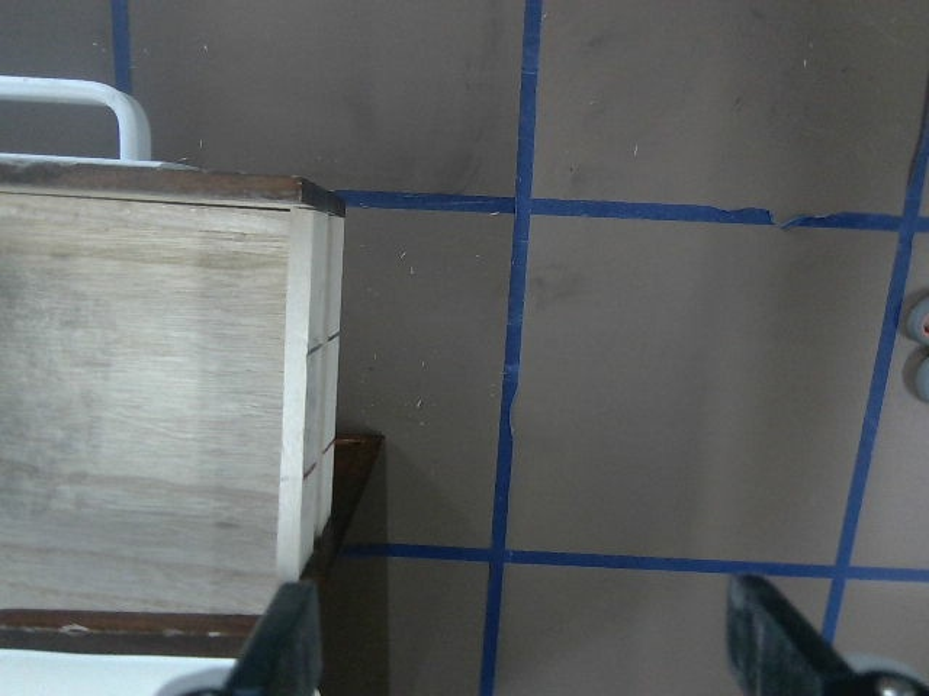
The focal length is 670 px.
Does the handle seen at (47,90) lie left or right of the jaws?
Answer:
left
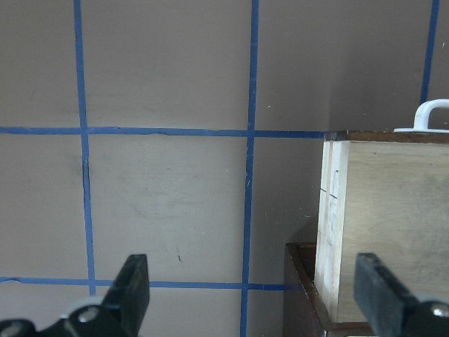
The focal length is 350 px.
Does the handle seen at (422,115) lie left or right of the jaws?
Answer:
right
